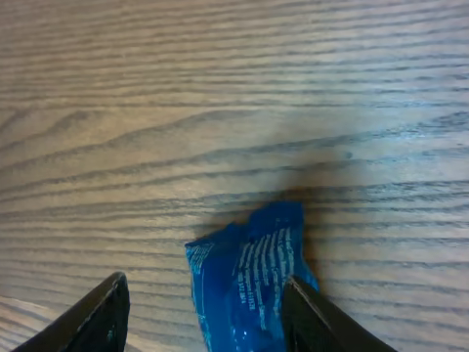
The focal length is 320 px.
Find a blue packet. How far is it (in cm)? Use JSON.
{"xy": [246, 258], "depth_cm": 12.3}
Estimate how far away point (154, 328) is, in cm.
16.5
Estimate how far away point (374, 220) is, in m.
0.130
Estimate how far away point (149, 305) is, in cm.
16.7
